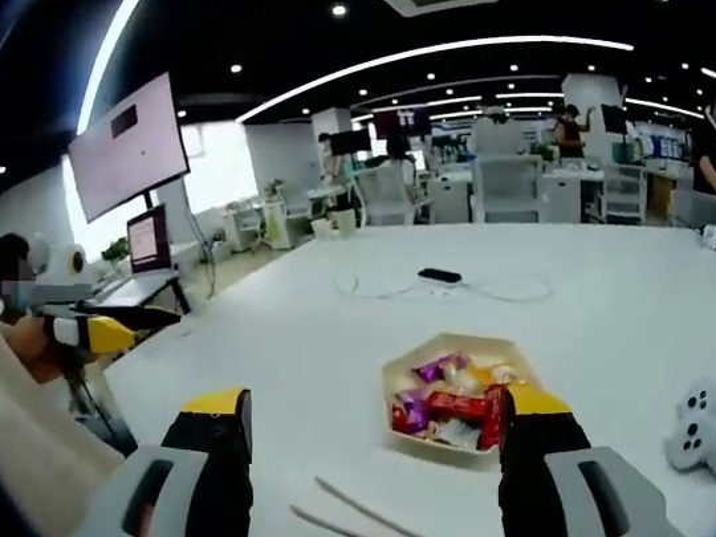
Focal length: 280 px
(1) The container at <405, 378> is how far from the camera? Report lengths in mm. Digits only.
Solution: 377
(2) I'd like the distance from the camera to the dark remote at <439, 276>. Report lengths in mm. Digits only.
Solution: 655
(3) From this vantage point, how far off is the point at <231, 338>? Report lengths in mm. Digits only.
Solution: 586
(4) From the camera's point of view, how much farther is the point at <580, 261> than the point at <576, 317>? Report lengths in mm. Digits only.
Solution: 175
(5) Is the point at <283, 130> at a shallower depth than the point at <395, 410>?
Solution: No.
